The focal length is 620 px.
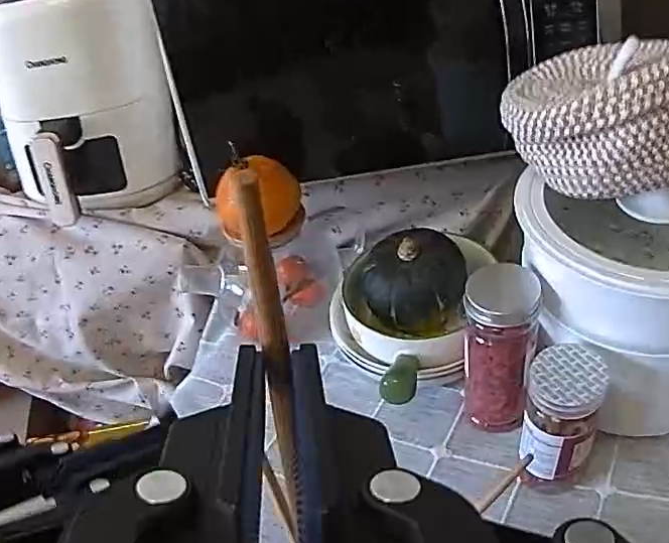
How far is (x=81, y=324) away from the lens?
75.8 centimetres

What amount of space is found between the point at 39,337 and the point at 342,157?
481 mm

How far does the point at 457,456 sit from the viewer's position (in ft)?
1.678

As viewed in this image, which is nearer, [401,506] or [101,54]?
[401,506]

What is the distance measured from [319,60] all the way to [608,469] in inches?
18.34

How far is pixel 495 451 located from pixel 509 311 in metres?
0.144

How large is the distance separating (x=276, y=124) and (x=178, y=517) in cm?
59.0

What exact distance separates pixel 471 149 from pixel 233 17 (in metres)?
0.291

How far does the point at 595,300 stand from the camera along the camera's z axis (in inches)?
16.35

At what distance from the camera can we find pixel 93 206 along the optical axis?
0.738 meters

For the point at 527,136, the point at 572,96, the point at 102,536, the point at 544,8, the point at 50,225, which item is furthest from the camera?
the point at 50,225

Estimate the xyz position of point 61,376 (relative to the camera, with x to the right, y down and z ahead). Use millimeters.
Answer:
(-393, 160, 838)

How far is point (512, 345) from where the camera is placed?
1.501ft

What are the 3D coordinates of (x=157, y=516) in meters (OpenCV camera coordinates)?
(-0.021, 0.031, 0.072)

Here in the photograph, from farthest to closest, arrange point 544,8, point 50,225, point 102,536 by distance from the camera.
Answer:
point 50,225 → point 544,8 → point 102,536

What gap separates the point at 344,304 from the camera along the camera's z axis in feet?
1.898

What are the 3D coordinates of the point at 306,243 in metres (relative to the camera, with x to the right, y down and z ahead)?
(-0.032, -0.032, 0.710)

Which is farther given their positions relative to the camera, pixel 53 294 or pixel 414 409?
pixel 53 294

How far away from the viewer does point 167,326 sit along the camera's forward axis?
2.589 feet

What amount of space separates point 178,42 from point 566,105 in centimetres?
37.7

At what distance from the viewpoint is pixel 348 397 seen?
0.586 meters

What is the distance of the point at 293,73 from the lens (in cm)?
59.9

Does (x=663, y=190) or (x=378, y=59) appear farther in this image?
(x=378, y=59)
